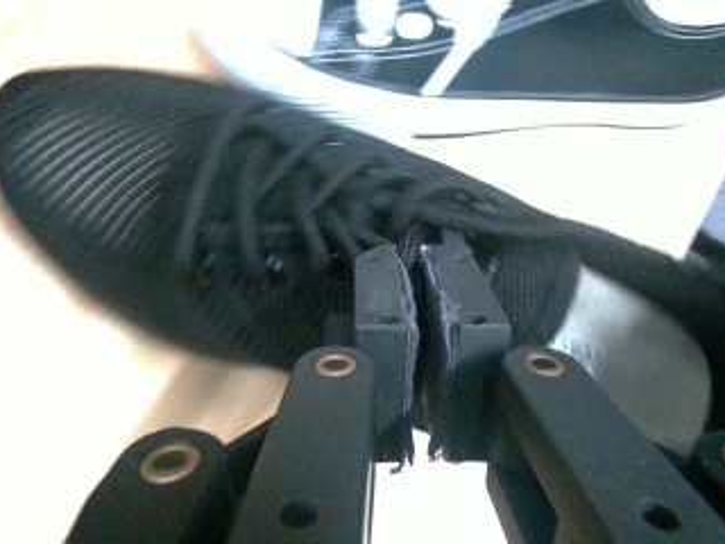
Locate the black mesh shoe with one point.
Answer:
(227, 216)

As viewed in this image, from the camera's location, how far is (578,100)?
0.208 meters

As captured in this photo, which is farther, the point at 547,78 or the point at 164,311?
the point at 547,78

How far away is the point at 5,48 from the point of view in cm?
21.5

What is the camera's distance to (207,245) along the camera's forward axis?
6.10 inches

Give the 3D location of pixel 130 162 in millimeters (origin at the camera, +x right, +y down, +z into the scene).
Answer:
(-78, -37, 165)

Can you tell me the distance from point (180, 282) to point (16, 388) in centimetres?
8.9

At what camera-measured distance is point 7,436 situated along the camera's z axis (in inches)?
7.16

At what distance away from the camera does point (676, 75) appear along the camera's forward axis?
0.674ft

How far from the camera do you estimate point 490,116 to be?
8.33 inches

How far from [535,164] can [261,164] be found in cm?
12.9

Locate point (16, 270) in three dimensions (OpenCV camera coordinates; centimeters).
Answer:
(-13.8, 0.0, 19.6)

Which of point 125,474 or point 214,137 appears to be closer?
point 125,474

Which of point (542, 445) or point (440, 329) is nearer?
point (542, 445)

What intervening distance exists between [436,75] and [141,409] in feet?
0.576

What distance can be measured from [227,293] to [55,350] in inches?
3.48

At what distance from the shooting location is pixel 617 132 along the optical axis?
0.726 ft

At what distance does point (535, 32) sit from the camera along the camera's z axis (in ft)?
0.638
